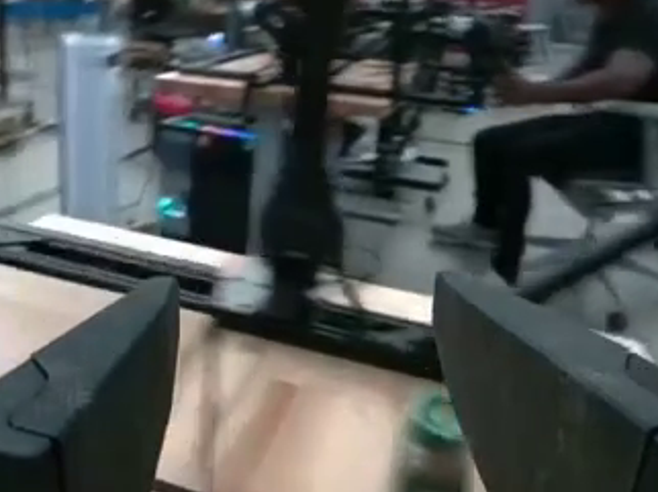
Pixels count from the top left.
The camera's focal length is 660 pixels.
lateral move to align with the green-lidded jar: right: 10 cm
